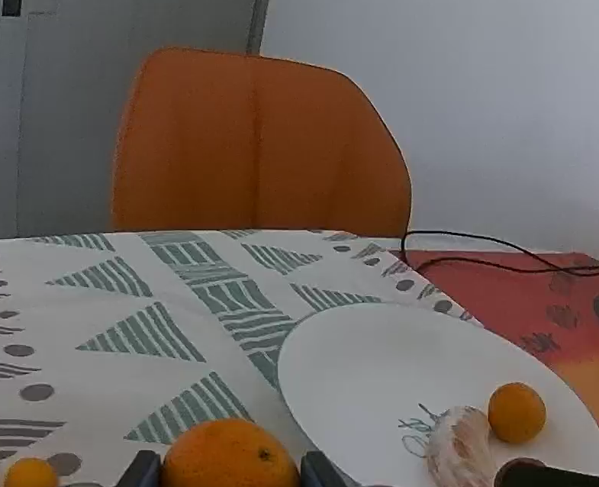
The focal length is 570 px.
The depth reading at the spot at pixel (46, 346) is 12.5 inches.
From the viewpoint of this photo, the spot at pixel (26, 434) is 9.7 inches away.
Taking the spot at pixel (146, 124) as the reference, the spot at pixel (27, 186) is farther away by 33.7 inches.
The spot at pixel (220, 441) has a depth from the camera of 5.0 inches.
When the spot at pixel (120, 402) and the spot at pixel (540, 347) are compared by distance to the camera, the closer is the spot at pixel (120, 402).
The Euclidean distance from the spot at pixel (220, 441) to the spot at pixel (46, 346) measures 9.2 inches.
